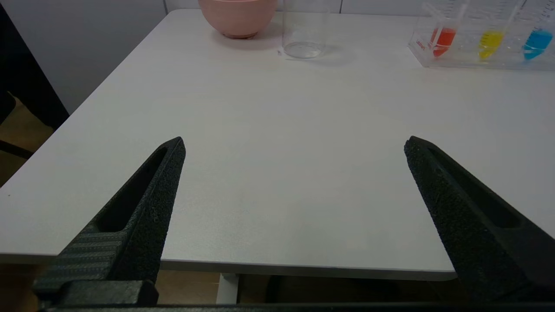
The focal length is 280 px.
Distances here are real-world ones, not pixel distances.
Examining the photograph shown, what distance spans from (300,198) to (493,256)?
0.193 metres

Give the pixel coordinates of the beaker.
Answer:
(304, 33)

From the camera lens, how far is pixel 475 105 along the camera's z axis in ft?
1.220

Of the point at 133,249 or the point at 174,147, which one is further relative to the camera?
the point at 174,147

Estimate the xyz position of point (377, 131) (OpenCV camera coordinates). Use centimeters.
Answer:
(12.2, -2.7, 33.1)

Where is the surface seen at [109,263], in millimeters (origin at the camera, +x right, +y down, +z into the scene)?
(-38, 25, 65)

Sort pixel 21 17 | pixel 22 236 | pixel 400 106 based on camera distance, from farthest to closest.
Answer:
pixel 21 17 > pixel 400 106 > pixel 22 236

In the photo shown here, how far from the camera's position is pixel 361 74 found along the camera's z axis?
0.427 m

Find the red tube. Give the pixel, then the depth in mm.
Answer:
[442, 36], 434 mm

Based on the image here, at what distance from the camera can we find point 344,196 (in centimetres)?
26.2

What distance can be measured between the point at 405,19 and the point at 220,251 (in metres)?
0.612

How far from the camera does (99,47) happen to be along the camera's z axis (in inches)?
28.95

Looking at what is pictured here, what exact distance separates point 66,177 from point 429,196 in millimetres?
315

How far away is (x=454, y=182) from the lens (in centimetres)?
9.0

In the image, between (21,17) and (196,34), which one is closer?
(196,34)

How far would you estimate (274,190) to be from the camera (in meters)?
0.266

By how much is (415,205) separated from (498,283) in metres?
0.202

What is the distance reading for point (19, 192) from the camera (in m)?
0.260

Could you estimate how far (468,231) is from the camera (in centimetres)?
8.0
